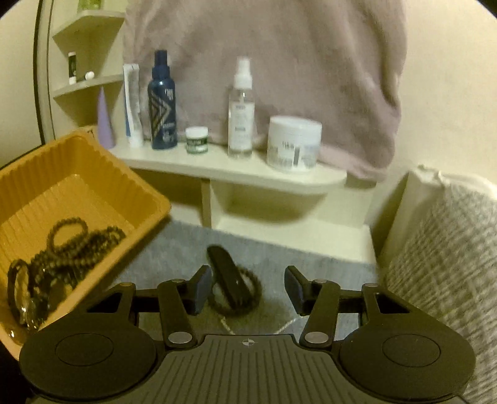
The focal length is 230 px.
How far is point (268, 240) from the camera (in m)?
0.324
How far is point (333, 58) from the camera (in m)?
0.227
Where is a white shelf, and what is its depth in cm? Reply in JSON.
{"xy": [236, 167], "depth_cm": 27.5}
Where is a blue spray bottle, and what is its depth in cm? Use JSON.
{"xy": [163, 103], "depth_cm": 29.1}
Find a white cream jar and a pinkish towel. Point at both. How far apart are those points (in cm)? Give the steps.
White cream jar: pixel (294, 144), depth ≈ 24.8 cm
Pinkish towel: pixel (279, 62), depth ≈ 25.3 cm
Gap in the image plane ≈ 11.9 cm
Depth gap = 25.3 − 24.8 = 0.5 cm
Straight-line distance = √(gap in the image plane² + depth gap²) = √(11.9² + 0.5²) = 11.9 cm
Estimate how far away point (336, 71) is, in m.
0.235
